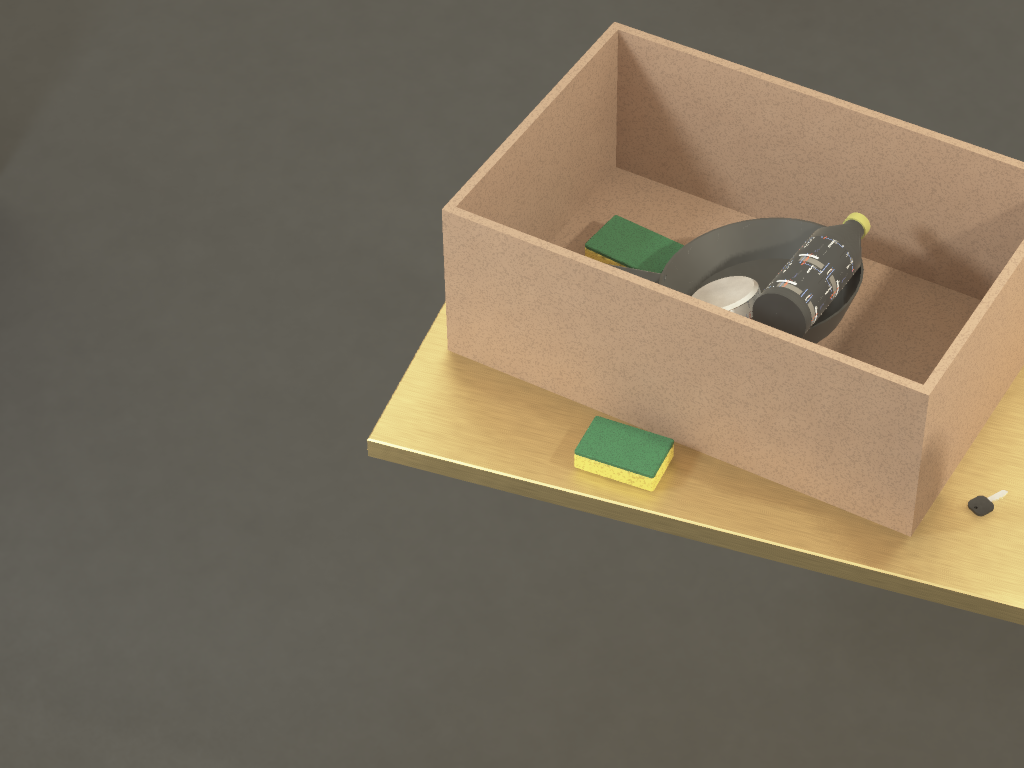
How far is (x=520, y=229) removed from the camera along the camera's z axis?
332.3cm

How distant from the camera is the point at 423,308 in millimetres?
4276

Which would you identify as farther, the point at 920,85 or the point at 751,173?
the point at 920,85

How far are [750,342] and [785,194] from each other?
43.7 cm

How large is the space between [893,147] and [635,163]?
1.245ft

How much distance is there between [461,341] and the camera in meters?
3.266

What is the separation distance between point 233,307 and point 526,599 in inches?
29.52

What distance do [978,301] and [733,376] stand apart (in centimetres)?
43.0

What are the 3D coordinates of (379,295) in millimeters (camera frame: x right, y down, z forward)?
(-205, -137, 4298)

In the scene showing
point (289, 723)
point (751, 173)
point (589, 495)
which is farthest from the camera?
point (289, 723)

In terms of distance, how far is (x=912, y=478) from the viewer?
3.007 metres

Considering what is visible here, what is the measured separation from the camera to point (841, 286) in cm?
316.5

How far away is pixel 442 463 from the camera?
10.398ft

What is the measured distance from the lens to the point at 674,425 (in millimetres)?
3159

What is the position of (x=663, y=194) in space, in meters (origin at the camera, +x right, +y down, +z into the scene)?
(0.190, -0.237, 3.481)

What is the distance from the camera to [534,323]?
3.176 metres

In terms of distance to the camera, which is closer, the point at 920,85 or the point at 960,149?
the point at 960,149
